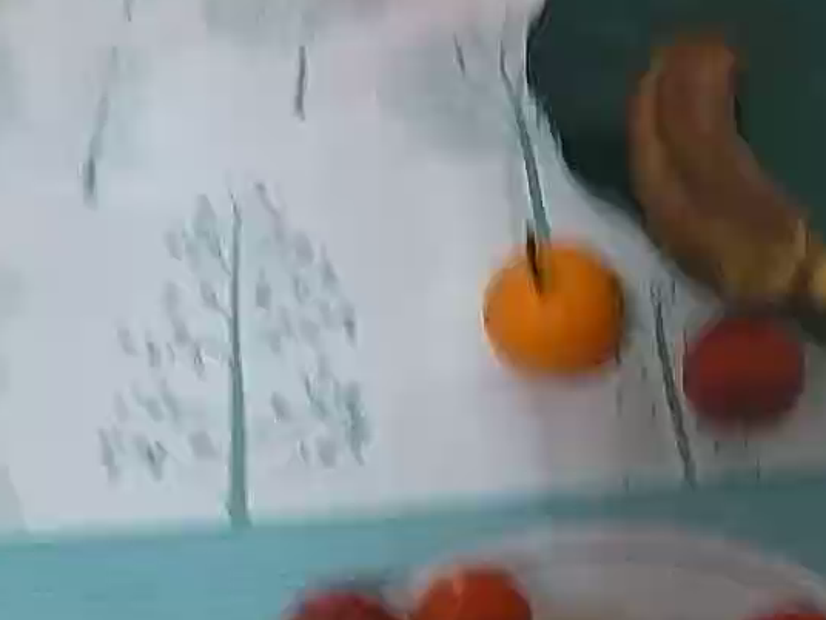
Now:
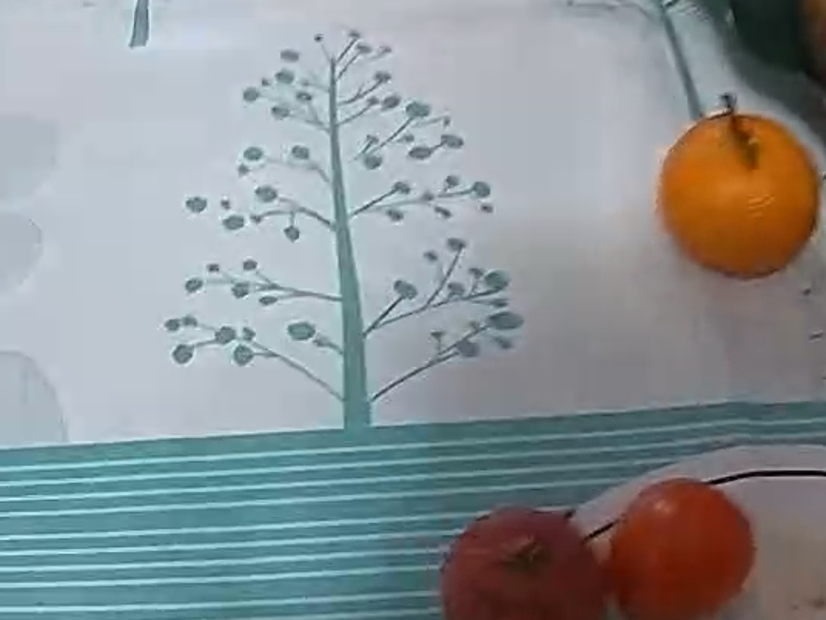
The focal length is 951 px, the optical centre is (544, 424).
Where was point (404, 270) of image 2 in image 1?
[282, 390]
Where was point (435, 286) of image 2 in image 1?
[305, 402]
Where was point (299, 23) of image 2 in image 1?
[214, 175]
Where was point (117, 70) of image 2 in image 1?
[70, 222]
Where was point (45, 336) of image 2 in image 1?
[10, 450]
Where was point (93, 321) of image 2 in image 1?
[45, 438]
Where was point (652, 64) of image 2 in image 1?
[509, 187]
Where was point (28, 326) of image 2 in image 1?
out of view
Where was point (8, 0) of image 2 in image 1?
out of view
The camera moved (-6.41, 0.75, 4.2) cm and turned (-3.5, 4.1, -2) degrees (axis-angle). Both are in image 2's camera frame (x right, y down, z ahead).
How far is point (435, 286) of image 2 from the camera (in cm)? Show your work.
Match in image 1: (305, 402)
Lens distortion: small
With the camera's turn undone = (305, 402) rotated by (3.5, -4.1, 2) degrees = (232, 333)
Disparity in x = 232 - 435 = -203 px
Pixels from centre = 232 - 544 = -312 px
Depth = (focal length * move right - pixels from centre * move ahead) / disparity = (951 * (-6.41) - (-312) * 4.2) / (-203) = (-6095.91 - (-1310.4)) / (-203) = -4785.51 / (-203) = 23.6 cm
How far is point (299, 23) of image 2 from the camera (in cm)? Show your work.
Match in image 1: (214, 175)
Lens distortion: too large to triangulate
Depth ~ 26.3 cm
